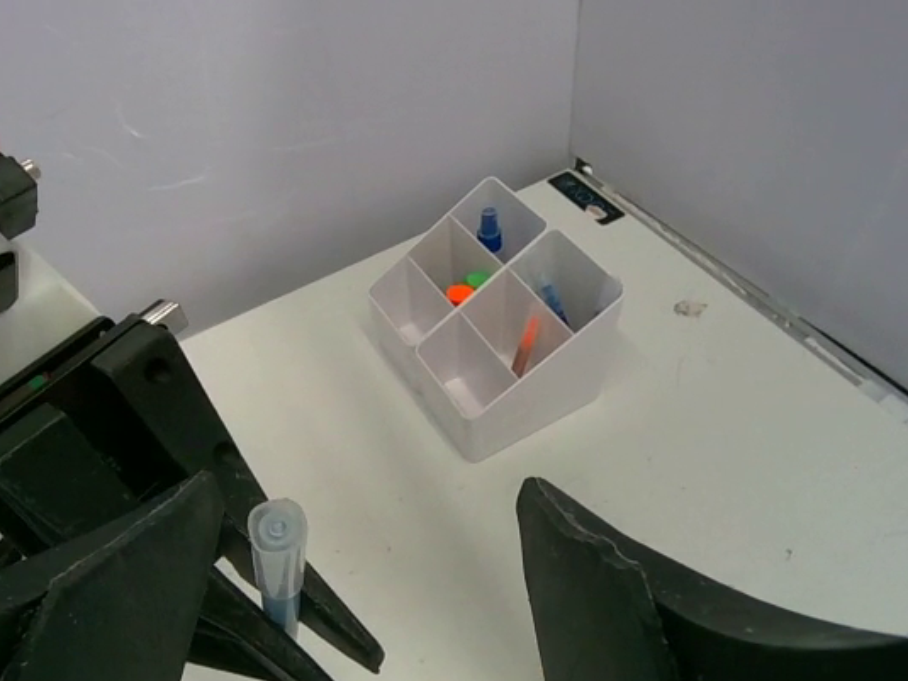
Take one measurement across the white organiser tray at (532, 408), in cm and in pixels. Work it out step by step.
Actual size ≈ 21.4 cm
Opposite edges: (420, 243), (579, 408)
Apparent size = √((579 - 420)² + (408 - 243)²) = 229 px
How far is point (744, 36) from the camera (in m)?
0.574
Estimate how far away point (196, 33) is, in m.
0.571
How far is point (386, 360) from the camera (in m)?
0.675
